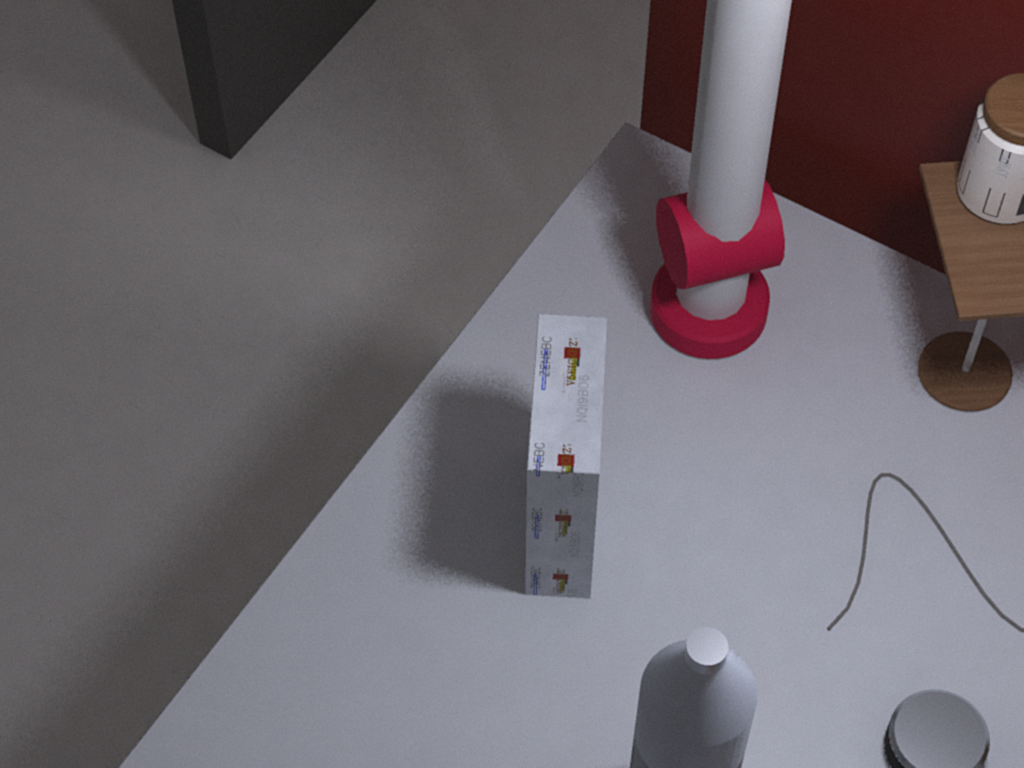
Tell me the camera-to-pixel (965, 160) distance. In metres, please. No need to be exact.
roughly 1.8 meters
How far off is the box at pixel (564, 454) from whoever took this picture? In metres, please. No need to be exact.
roughly 1.6 meters
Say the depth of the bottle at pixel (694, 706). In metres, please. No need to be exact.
roughly 1.5 meters
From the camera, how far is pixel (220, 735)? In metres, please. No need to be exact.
roughly 1.7 meters
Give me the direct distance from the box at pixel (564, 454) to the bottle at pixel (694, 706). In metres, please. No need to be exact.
roughly 0.3 meters
